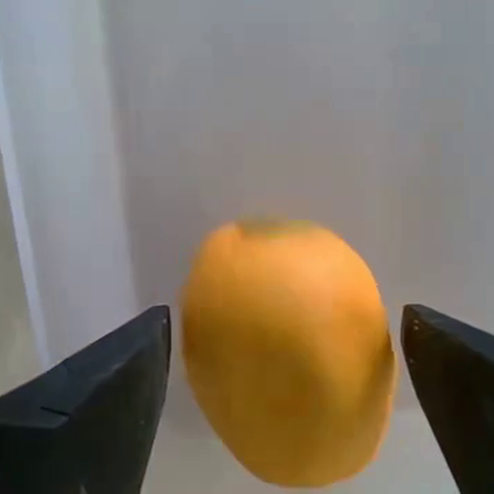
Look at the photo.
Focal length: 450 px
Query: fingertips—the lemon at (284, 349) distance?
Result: 0.011m
